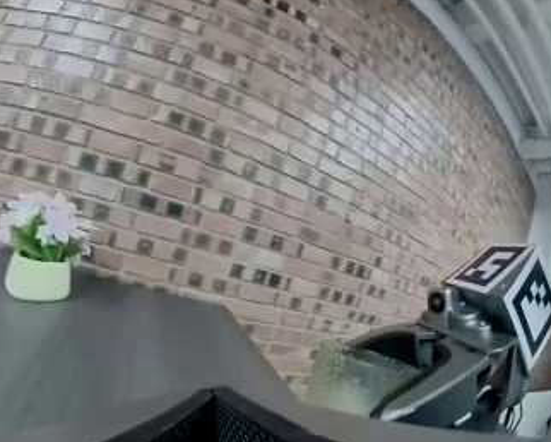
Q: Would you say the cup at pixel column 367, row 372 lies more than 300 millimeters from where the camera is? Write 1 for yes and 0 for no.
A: 0
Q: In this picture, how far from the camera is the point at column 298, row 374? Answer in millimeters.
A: 943
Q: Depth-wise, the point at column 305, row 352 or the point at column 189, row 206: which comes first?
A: point at column 189, row 206
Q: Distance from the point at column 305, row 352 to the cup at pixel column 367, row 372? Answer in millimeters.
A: 896
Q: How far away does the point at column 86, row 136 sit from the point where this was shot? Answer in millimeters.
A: 557
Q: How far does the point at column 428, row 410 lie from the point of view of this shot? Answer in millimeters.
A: 118
